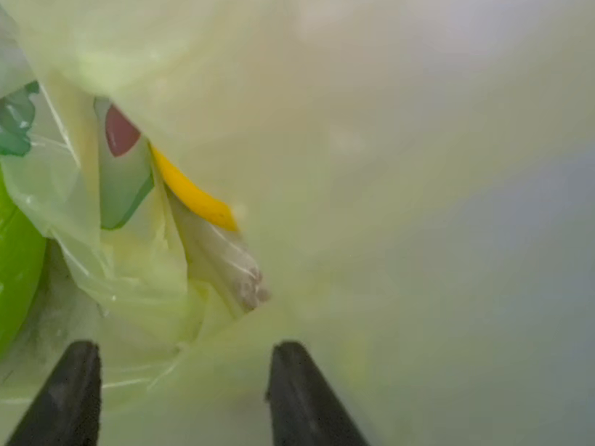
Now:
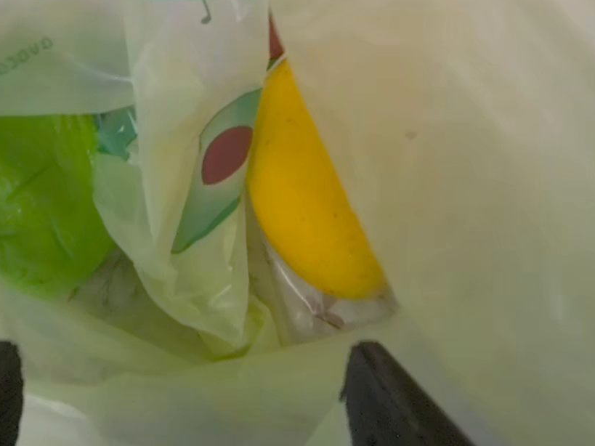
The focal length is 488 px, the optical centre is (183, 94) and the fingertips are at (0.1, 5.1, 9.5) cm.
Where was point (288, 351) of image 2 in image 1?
[240, 322]
